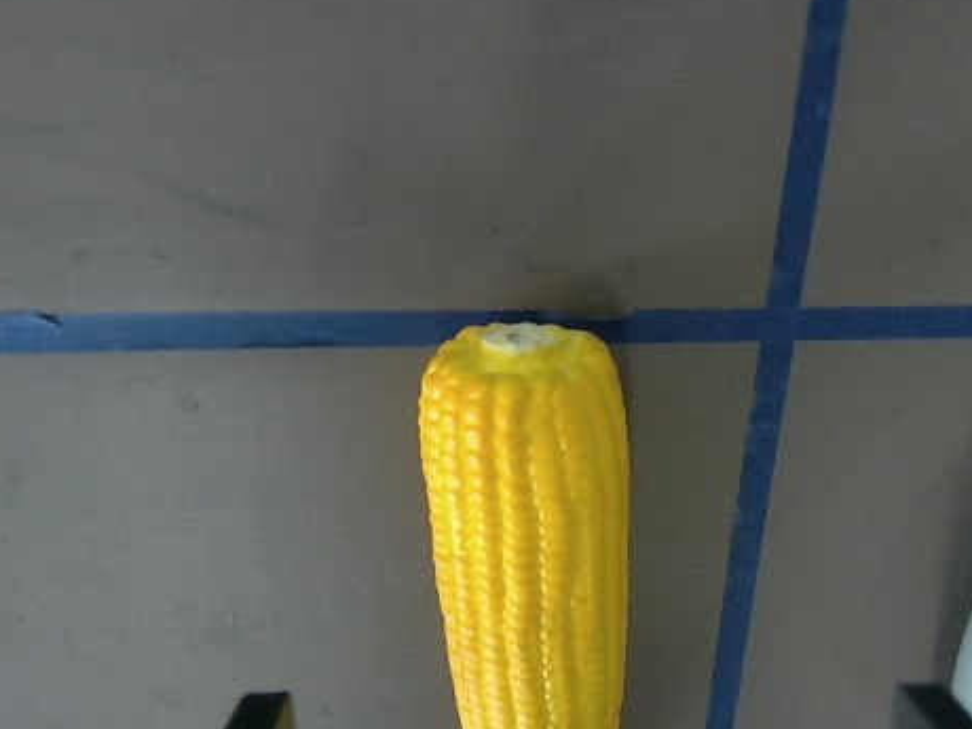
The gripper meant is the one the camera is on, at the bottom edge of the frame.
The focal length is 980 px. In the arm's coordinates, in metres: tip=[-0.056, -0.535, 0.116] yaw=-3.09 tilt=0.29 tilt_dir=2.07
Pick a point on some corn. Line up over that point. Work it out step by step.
Corn: pixel (525, 442)
Where the gripper would land: (522, 501)
Offset right in the picture: about 0.001 m
Offset up in the picture: about 0.014 m
Picture right, in the arm's axes = (cos(yaw), sin(yaw)) = (cos(-3.09), sin(-3.09)) = (-0.999, -0.052)
Picture up, in the arm's axes = (-sin(yaw), cos(yaw)) = (0.052, -0.999)
Move = offset right * picture right + offset up * picture up = 0.001 * (-0.999, -0.052) + 0.014 * (0.052, -0.999) = (0.000, -0.014) m
Target = tip + move = (-0.056, -0.535) + (0.000, -0.014) = (-0.056, -0.549) m
Distance to move = sqrt(0.000^2 + (-0.014)^2) = 0.014 m
Lined up to begin with (within 0.02 m)? 0.014 < 0.02, so yes
